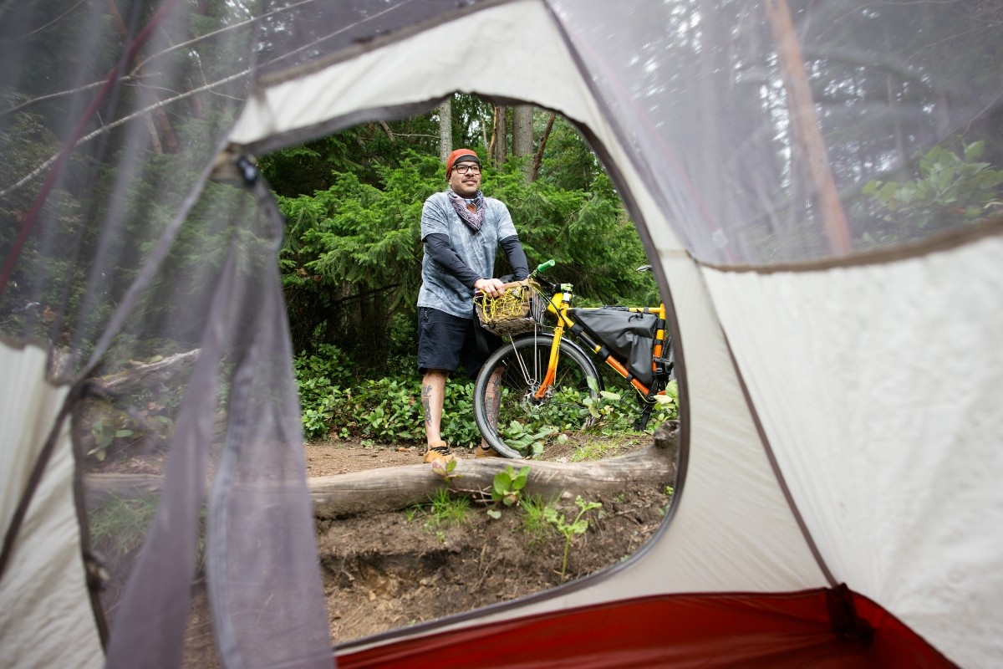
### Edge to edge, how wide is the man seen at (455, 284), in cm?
Roughly 55.4 centimeters.

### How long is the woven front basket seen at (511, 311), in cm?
Roughly 38.9 centimeters.

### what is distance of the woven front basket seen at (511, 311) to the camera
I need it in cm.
Roughly 396.5 centimeters.

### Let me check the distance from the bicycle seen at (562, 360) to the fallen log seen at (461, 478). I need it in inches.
Roughly 63.8 inches.

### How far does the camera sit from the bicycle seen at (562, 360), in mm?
Roughly 4601 millimeters.

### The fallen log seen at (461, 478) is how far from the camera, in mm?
Roughly 3161 millimeters.

